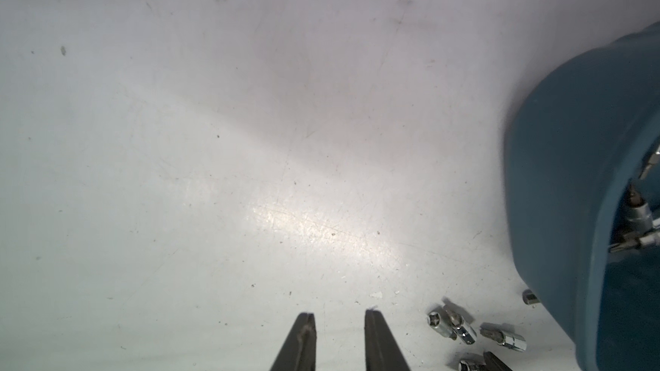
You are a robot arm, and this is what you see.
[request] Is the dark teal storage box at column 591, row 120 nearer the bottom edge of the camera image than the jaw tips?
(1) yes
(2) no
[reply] (2)
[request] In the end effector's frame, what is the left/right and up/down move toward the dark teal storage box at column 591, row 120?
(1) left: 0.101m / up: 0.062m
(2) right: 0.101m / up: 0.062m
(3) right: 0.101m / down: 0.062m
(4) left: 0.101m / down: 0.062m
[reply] (2)
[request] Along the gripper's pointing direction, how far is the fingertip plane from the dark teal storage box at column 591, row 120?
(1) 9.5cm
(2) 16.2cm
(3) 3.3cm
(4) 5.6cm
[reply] (3)
